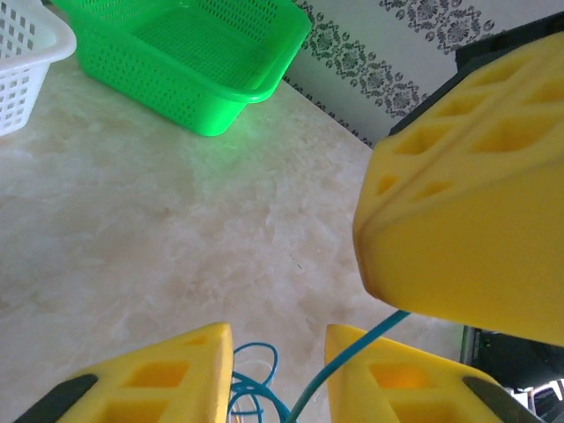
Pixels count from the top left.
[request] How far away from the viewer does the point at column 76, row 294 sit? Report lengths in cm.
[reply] 26.9
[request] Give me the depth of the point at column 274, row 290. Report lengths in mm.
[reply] 351
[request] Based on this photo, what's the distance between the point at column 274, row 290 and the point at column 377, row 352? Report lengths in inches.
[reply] 11.1
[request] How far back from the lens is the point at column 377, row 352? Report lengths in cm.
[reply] 7.4
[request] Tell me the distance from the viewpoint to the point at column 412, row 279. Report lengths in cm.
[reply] 5.5
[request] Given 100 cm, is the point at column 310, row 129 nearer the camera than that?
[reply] Yes
